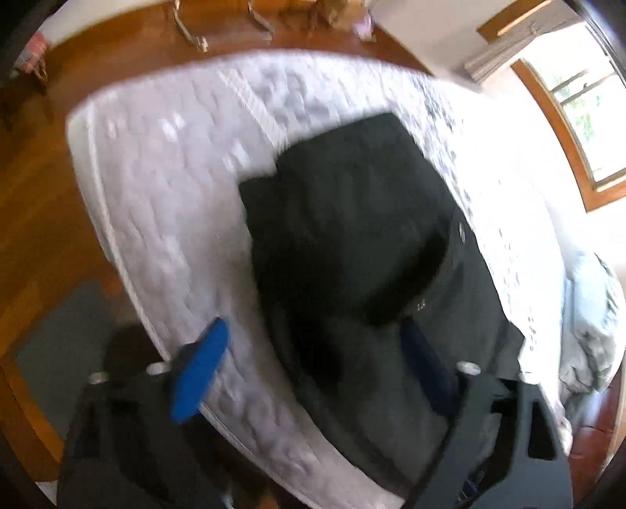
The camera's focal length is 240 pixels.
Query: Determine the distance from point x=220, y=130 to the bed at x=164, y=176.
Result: 66 mm
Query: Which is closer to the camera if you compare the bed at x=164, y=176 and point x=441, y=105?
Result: the bed at x=164, y=176
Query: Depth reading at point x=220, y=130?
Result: 181 mm
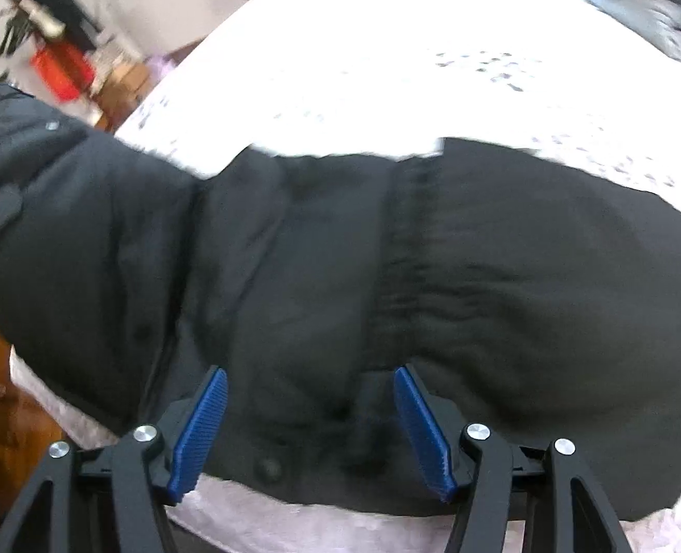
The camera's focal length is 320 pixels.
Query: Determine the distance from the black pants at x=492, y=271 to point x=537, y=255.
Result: 31 mm
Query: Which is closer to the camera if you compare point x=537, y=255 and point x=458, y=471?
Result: point x=458, y=471
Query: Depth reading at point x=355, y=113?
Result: 299 mm
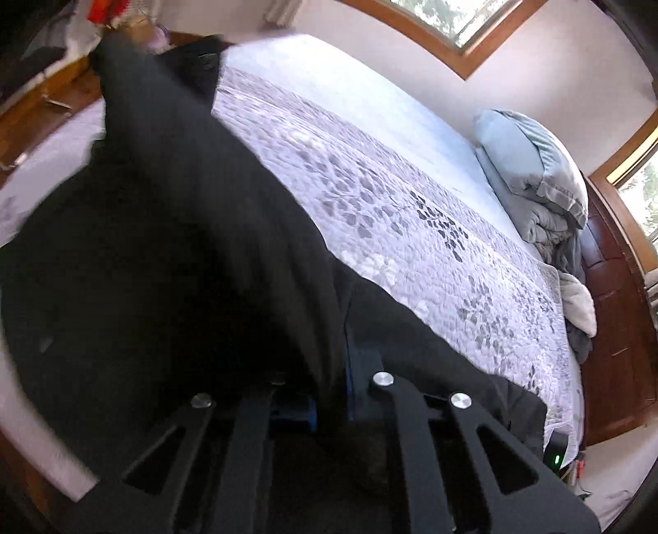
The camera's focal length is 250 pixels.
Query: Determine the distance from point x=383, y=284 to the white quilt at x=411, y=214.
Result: 181 mm
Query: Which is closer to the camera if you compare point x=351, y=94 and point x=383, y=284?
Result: point x=383, y=284
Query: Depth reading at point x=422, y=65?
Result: 1273 mm
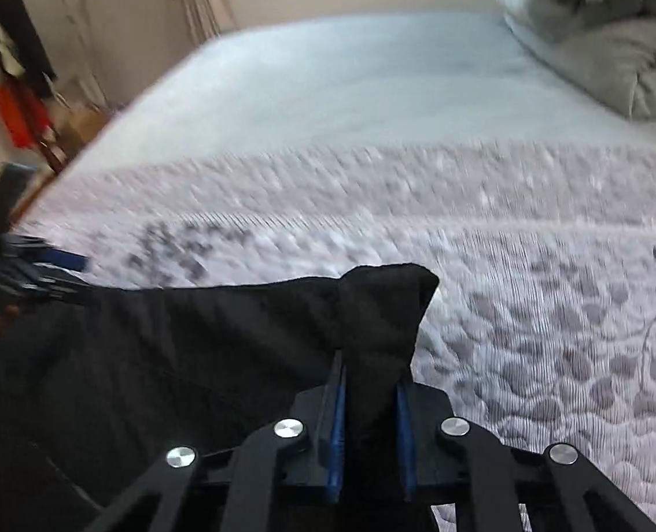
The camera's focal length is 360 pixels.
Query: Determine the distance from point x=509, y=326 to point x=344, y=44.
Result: 874 mm
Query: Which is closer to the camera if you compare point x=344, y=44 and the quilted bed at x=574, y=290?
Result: the quilted bed at x=574, y=290
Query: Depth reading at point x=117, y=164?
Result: 614 mm
